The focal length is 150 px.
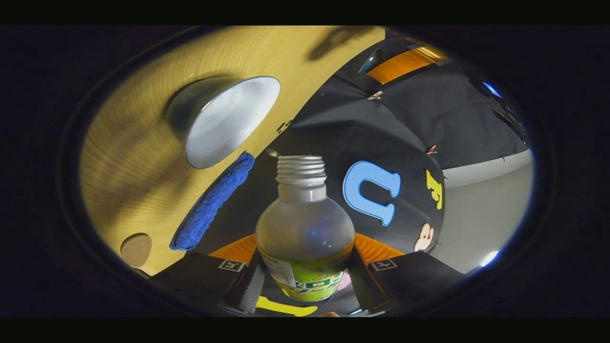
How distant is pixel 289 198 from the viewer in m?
0.089

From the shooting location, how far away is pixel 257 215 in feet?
1.456

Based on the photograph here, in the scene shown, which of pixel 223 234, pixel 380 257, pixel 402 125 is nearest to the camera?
pixel 380 257

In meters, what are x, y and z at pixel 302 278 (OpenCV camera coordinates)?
(-0.002, 0.079, 0.081)

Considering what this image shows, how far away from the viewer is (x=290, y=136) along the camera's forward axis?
59.9cm

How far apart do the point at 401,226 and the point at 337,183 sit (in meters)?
0.404

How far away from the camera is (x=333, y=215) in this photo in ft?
0.294

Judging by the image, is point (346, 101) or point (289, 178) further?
point (346, 101)

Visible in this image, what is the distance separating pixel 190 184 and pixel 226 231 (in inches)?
11.84

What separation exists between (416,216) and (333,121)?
2.299ft

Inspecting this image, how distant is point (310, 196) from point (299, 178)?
1.5 centimetres

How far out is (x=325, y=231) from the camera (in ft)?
0.266

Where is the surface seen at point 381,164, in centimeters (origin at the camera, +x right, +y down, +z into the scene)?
(34.2, -9.6, 57.8)

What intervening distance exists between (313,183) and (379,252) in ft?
0.257

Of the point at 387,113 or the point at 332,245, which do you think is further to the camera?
the point at 387,113

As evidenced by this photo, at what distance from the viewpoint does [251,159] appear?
33.8 centimetres

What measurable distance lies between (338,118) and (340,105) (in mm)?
77

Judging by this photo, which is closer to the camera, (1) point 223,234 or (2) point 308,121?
(1) point 223,234

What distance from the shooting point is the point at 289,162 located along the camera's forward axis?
0.286ft

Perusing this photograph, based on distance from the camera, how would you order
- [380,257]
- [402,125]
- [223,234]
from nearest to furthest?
[380,257]
[223,234]
[402,125]

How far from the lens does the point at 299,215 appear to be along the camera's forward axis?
0.084 m

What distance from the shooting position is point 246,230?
16.36 inches

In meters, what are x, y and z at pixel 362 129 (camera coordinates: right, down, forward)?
(0.257, -0.275, 0.570)
